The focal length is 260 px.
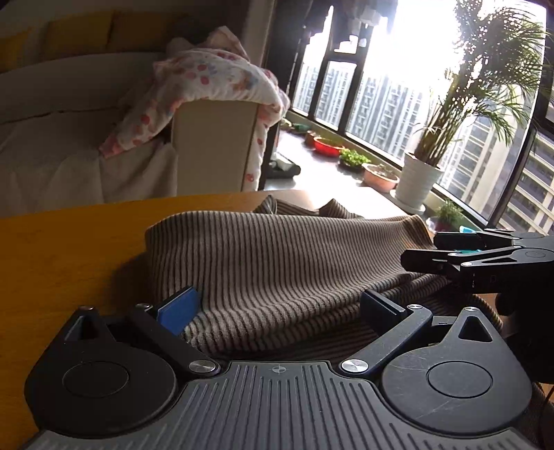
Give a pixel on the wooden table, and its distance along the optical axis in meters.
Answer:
[69, 249], 0.172 meters

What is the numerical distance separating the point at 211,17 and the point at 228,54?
65.7cm

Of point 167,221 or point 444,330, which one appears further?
point 167,221

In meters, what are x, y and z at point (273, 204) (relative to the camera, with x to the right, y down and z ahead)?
(-0.004, -0.024, 0.249)

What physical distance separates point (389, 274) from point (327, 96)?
134.26 inches

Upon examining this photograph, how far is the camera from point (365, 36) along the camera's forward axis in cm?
216.8

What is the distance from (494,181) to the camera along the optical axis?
143.0 centimetres

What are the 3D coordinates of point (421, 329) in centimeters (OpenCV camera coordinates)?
(5.1, 3.5, 7.6)

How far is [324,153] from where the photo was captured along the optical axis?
8.599ft

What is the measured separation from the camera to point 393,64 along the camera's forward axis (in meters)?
2.056

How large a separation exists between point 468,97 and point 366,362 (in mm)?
2037

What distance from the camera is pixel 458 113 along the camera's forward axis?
4.481ft

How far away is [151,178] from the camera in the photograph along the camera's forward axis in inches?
24.68

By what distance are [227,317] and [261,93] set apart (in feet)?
2.116

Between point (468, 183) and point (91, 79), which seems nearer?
point (91, 79)

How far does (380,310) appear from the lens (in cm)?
11.0

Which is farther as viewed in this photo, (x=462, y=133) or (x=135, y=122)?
(x=462, y=133)

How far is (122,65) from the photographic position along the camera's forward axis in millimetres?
879
